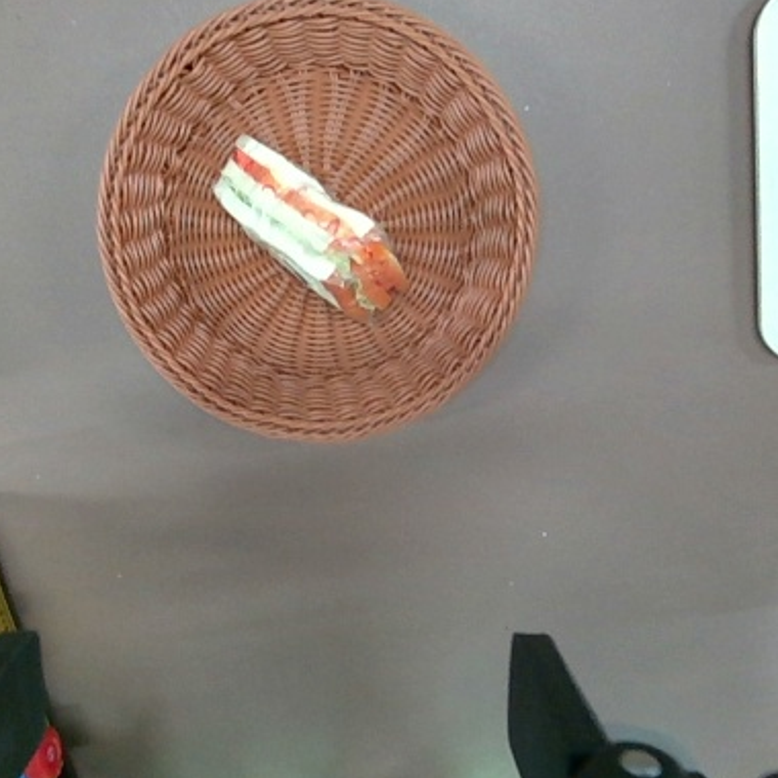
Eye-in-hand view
How much does the sandwich measure along its longest side?
A) 14.4 centimeters B) 26.9 centimeters
Answer:
A
Give your best guess for how wide the sandwich is.
A) 2.0 centimeters B) 1.3 centimeters C) 3.1 centimeters D) 4.8 centimeters
Answer:
D
